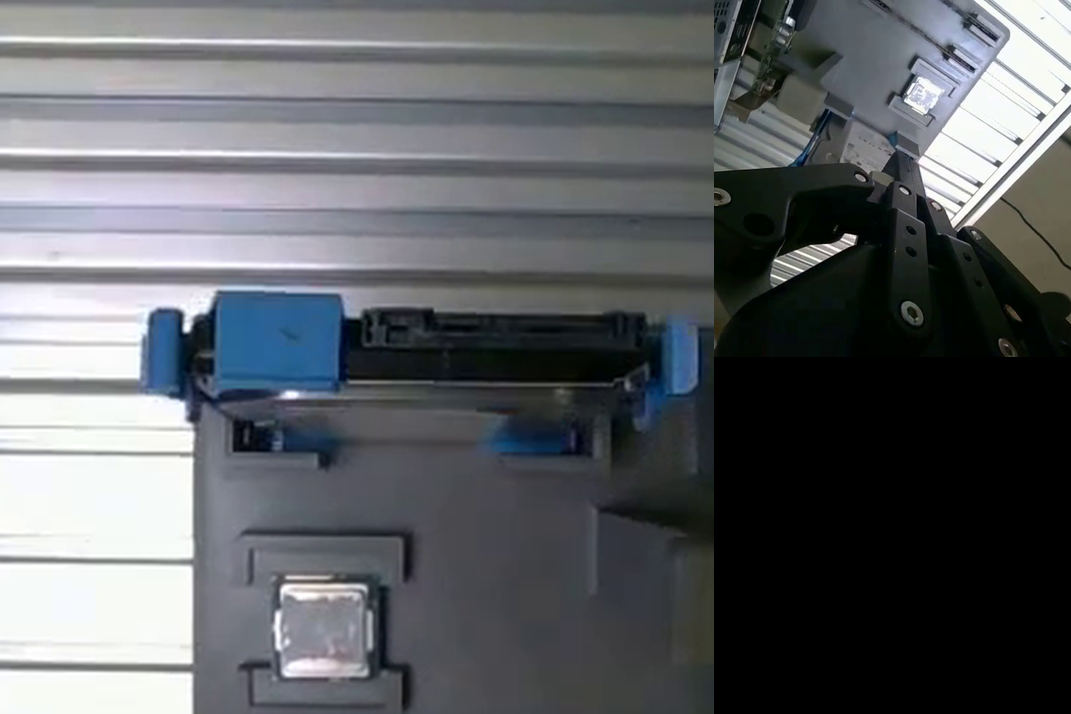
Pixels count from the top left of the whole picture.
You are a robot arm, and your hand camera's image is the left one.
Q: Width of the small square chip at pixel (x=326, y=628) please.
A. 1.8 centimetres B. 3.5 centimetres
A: B
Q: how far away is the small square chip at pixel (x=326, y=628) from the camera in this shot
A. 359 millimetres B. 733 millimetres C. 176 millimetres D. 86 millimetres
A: A
